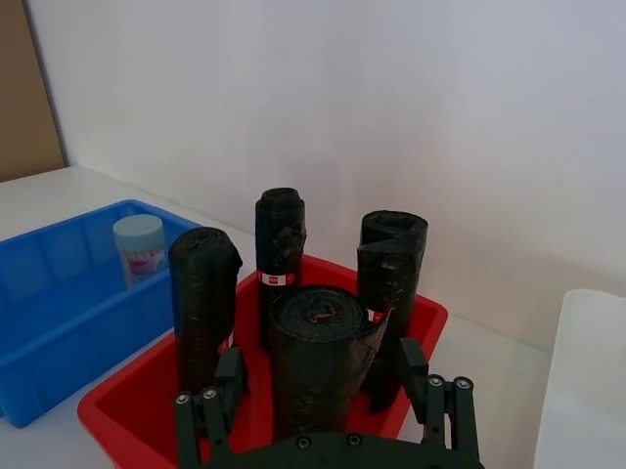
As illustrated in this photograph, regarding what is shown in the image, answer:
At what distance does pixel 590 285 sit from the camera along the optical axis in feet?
1.181

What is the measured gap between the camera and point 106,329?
32.1cm

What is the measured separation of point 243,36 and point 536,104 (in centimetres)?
33.0

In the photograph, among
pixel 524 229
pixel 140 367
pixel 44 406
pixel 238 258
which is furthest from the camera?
pixel 524 229

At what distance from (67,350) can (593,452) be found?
41.8 cm

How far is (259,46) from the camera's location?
0.452m

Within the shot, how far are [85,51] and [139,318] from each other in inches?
20.01

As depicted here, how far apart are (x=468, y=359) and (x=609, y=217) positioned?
182 millimetres

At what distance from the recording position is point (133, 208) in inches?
19.08

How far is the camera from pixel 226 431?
0.133 metres

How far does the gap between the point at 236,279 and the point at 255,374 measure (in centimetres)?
14.9

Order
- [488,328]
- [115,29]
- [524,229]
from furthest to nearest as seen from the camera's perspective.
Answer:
[115,29] > [488,328] > [524,229]

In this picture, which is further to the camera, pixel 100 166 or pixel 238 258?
pixel 100 166

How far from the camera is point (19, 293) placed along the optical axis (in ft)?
1.323

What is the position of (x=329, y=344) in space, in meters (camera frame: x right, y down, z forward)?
(0.008, 0.048, 0.169)

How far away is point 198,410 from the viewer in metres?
0.137

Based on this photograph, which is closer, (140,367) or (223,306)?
(223,306)

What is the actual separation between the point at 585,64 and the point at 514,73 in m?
0.050

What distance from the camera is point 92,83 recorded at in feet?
2.102

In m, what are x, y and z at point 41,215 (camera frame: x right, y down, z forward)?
(-0.416, -0.030, 0.588)

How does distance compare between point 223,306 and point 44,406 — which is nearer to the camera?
point 223,306

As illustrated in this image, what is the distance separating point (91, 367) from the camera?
0.323 metres

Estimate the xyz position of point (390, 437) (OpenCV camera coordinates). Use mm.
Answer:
(49, 124, 235)
